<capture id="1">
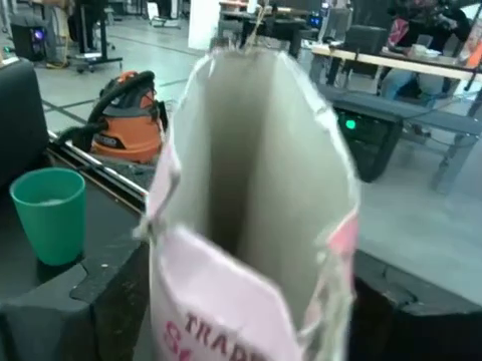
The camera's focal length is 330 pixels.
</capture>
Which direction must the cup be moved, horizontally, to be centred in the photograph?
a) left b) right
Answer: b) right
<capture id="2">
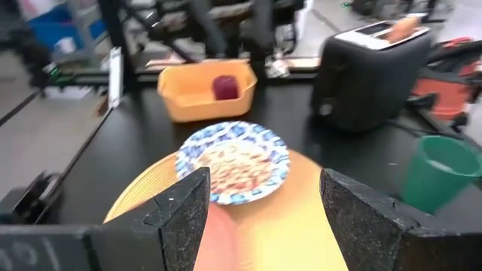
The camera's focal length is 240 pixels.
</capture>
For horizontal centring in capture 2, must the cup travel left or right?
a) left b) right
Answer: a) left
